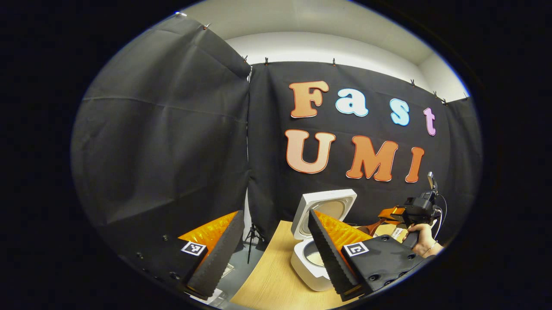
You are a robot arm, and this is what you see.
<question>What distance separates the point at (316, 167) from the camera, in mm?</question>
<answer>Roughly 855 mm.</answer>
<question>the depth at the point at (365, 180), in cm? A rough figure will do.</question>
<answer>That's 76 cm.</answer>
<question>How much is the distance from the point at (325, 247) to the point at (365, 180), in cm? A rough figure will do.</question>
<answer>Roughly 88 cm.</answer>
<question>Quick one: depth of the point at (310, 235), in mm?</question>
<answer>The camera is 467 mm from the point at (310, 235).</answer>
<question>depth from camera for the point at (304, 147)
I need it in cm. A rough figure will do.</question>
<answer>Somewhere near 87 cm.</answer>
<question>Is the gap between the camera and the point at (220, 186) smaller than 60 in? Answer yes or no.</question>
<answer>yes</answer>
